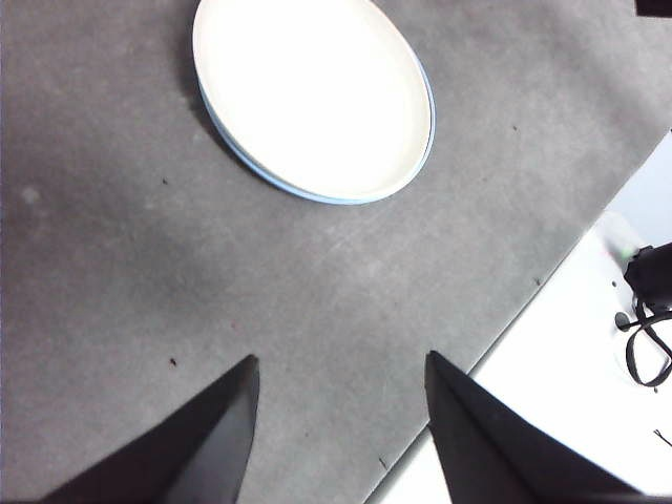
[request] you need to point at the white plate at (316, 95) - up or down in your camera picture?
[A] up [B] down
[reply] A
[request] Is the white plate further left than the gripper is?
[A] Yes [B] No
[reply] A
[request] how far ahead of the gripper tips is the white plate along its axis
[A] 16 cm [B] 32 cm [C] 8 cm
[reply] B
